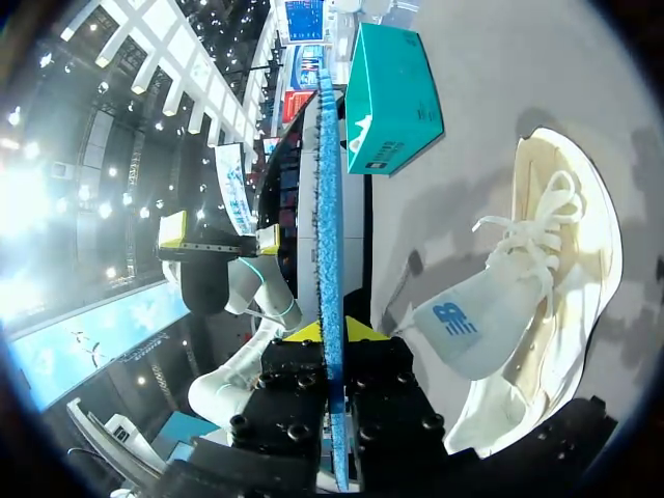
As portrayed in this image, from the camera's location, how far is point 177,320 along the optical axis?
4.497m

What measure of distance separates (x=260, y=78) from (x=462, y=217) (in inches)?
367.92

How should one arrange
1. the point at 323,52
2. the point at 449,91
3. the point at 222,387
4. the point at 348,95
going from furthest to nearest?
the point at 323,52
the point at 348,95
the point at 222,387
the point at 449,91

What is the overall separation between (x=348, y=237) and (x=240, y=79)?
8.003 metres

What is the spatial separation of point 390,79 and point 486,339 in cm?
42.1

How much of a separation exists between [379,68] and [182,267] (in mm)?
452

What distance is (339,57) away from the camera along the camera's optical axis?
184.82 inches

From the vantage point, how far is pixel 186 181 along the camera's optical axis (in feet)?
16.642

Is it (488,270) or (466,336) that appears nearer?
(466,336)

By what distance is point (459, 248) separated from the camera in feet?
1.059

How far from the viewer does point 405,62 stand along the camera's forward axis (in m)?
0.322

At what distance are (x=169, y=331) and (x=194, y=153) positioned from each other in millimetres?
5121

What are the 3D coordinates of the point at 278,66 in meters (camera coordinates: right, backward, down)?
(-2.249, -6.412, -6.689)

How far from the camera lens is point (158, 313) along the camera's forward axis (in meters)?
3.822

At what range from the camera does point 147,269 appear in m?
3.764

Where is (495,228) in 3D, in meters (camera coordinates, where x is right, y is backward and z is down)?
(0.206, -0.232, -0.013)

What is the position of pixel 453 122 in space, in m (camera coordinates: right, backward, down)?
(0.200, -0.299, -0.198)

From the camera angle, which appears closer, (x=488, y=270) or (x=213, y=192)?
(x=488, y=270)

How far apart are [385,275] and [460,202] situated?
0.489 metres

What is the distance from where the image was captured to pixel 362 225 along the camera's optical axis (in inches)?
103.69

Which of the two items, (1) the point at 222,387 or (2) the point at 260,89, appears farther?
(2) the point at 260,89

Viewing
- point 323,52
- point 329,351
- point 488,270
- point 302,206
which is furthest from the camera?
point 323,52

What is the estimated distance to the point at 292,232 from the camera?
279.3 centimetres
